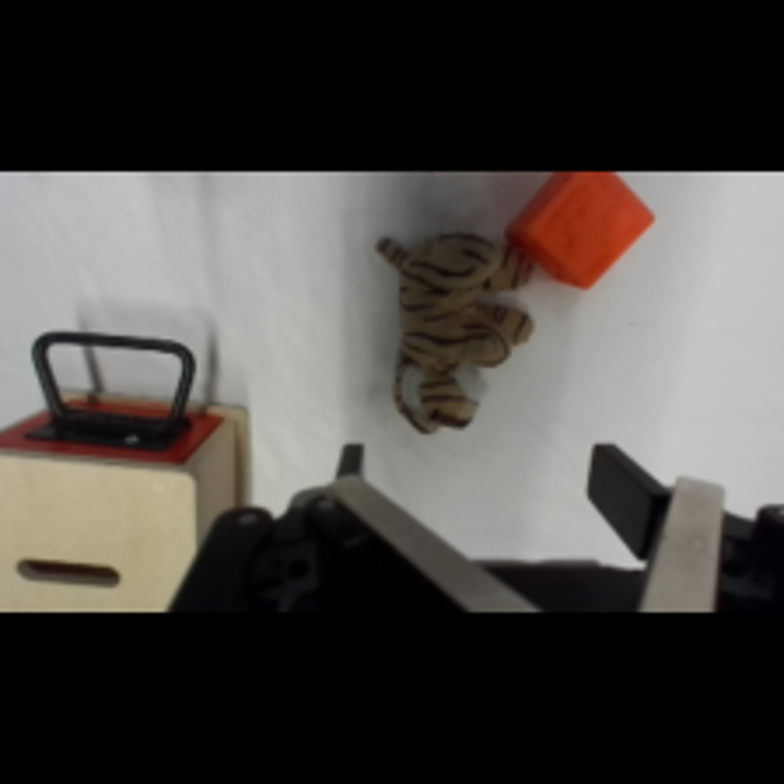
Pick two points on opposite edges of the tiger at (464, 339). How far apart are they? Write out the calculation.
Actual span ≈ 11.2 cm
Endpoints: (454, 235), (472, 413)
Span in the image = √((472 - 454)² + (413 - 235)²) = 179 px
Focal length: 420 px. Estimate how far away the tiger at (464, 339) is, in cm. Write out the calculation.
Distance from the camera = focal length · actual span / span in the image = 420 · 11.2 / 179 = 26.3 cm
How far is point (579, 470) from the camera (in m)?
0.352
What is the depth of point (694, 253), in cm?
29.9
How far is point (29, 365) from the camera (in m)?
0.322
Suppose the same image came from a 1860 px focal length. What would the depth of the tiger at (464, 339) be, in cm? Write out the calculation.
Distance from the camera = focal length · actual span / span in the image = 1860 · 11.2 / 179 = 116.4 cm
